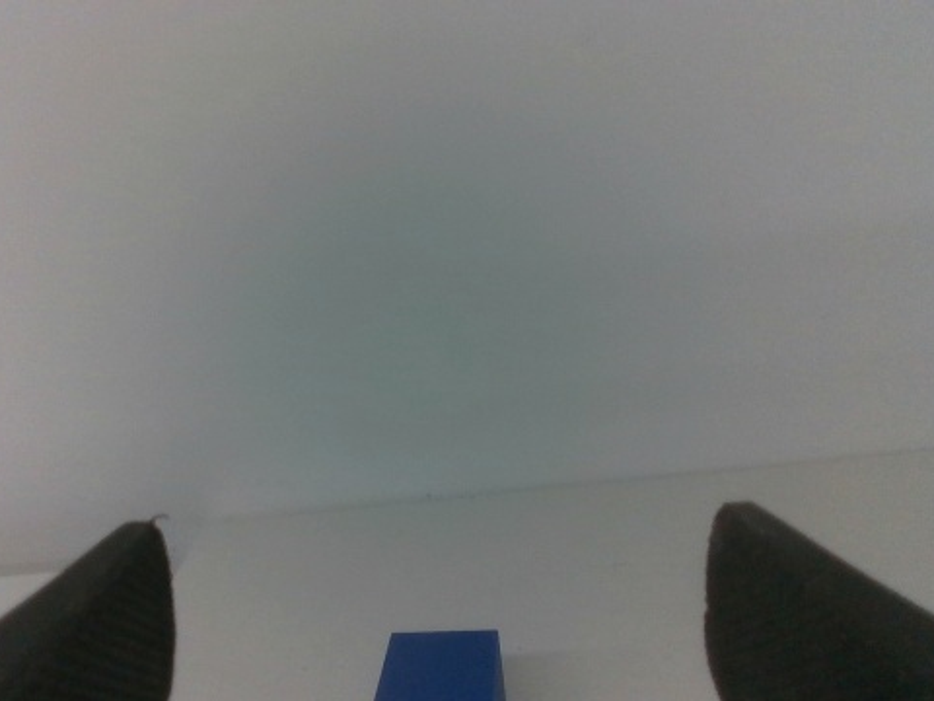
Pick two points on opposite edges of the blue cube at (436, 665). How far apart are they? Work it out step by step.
True span ≈ 5.1 cm
Endpoints: (384, 665), (501, 665)
Span in pixels = 501 − 384 = 117 px
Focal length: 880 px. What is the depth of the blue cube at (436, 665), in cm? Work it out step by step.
Depth = focal length × true span ÷ span in pixels = 880 × 5.1 ÷ 117 = 38.4 cm
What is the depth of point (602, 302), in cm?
61.0
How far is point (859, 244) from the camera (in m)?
0.595
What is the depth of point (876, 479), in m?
0.605
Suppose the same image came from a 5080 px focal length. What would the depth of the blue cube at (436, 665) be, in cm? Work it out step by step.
Depth = focal length × true span ÷ span in pixels = 5080 × 5.1 ÷ 117 = 221.4 cm
